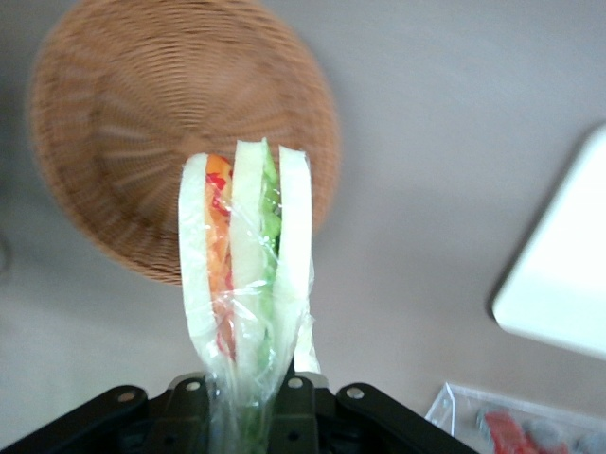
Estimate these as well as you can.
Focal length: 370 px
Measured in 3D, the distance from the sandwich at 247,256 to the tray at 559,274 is 18 in.
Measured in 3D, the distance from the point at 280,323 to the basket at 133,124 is 13 in.
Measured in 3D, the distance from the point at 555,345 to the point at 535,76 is 14 in.
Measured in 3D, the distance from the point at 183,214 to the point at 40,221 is 16 in.
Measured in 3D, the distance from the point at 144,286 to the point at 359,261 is 11 in.
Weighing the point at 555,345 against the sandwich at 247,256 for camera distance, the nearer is the sandwich at 247,256.
